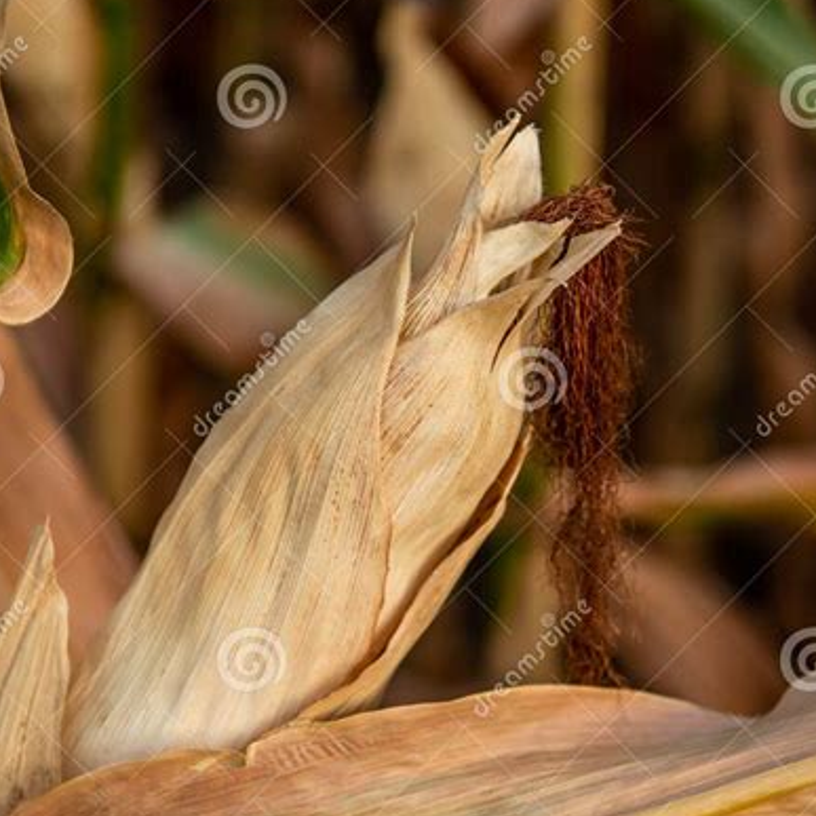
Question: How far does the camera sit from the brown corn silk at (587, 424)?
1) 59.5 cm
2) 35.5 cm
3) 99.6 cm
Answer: 1)

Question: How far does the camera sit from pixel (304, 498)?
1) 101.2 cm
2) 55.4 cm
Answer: 2)

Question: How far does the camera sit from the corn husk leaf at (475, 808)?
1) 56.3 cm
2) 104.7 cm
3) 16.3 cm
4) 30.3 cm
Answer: 1)

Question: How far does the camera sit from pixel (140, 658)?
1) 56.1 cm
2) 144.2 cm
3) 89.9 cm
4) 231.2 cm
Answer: 1)

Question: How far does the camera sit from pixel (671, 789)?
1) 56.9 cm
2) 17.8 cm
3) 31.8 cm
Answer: 1)

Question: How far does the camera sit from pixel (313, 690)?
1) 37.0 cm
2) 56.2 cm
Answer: 2)

